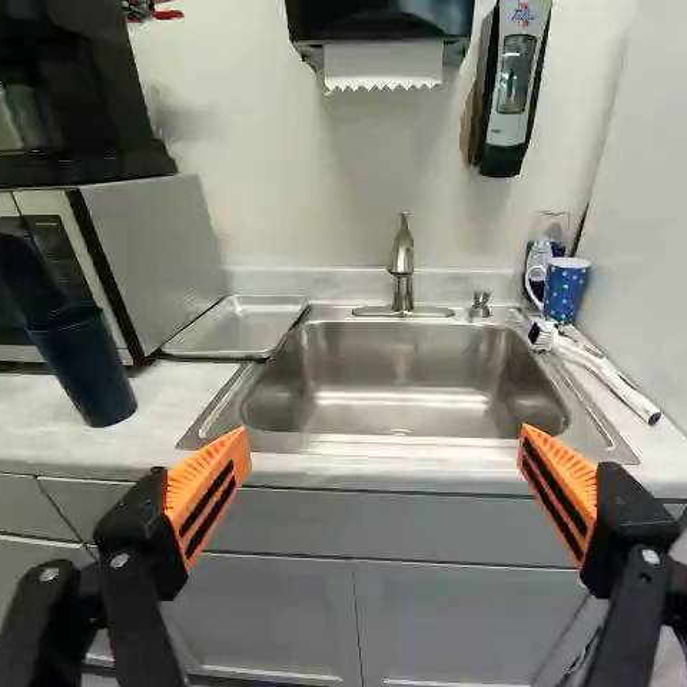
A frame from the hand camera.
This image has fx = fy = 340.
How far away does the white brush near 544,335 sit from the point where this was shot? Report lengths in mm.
680 millimetres
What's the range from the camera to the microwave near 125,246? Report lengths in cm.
56.6 centimetres
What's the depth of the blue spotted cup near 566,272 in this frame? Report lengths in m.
0.726 metres
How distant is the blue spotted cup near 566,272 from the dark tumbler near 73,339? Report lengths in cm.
86.3 centimetres
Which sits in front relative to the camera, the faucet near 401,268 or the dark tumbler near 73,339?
the dark tumbler
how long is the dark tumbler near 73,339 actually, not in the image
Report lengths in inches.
6.8 inches
